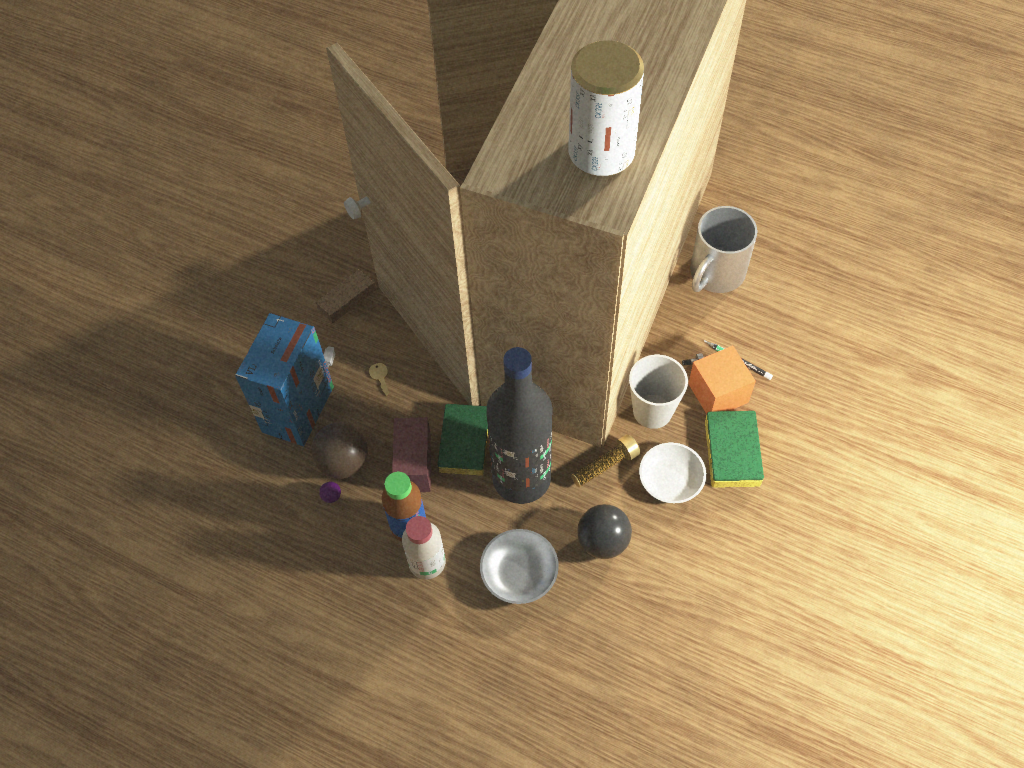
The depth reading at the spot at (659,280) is 5 feet.
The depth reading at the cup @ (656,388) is 5 feet.
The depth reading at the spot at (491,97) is 5 feet.
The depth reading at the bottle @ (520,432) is 4 feet.
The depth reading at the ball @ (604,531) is 5 feet.
